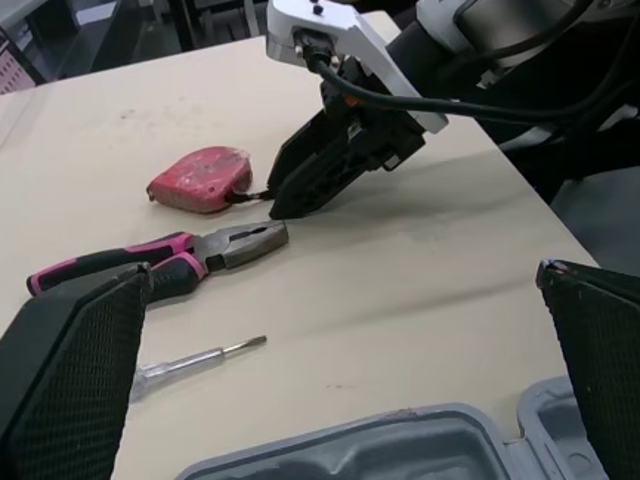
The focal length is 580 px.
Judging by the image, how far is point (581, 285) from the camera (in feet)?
0.299

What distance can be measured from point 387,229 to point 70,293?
0.270 meters

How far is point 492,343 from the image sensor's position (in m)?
0.262

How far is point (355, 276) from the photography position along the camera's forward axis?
0.311 metres

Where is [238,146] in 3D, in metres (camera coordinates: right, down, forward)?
(-0.064, -0.073, 0.451)

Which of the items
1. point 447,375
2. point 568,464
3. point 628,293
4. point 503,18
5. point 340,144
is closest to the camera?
point 628,293

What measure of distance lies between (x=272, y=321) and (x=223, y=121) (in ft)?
0.819

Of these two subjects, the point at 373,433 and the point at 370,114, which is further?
the point at 370,114

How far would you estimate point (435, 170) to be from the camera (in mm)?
378

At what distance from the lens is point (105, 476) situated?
0.265ft

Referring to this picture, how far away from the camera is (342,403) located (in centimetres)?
24.8

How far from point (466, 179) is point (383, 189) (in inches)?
2.04

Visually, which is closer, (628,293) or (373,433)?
(628,293)

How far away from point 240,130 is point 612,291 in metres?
0.415

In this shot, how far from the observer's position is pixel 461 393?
243 mm

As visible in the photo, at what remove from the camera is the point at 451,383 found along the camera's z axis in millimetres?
248

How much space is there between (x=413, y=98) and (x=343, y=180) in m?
0.080

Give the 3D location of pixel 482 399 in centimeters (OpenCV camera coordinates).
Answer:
(6.6, 6.5, 23.9)

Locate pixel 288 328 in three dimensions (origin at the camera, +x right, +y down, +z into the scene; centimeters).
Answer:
(-1.6, 4.4, 28.9)

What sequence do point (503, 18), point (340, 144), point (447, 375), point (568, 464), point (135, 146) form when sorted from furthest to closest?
point (135, 146) → point (340, 144) → point (503, 18) → point (447, 375) → point (568, 464)

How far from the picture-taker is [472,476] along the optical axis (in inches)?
8.13

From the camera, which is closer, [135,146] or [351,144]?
[351,144]

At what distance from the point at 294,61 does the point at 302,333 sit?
141 millimetres
